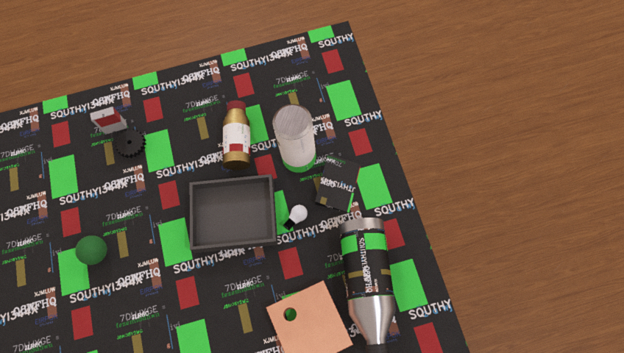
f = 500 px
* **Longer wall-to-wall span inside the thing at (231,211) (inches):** 4.6
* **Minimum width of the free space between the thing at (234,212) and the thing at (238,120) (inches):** 0.8
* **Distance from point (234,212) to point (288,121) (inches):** 7.2
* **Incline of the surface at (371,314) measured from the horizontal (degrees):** 28
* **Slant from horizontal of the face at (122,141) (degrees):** 0
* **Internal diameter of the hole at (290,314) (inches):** 0.7
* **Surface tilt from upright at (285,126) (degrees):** 90
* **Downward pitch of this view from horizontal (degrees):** 70
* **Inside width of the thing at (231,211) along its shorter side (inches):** 3.7
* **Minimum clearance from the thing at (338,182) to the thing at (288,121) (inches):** 0.7
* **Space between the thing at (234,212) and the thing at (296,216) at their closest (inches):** 0.4
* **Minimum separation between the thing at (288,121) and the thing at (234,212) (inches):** 1.1
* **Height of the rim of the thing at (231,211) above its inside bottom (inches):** 0.8
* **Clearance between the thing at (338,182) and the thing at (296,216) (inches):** 0.7
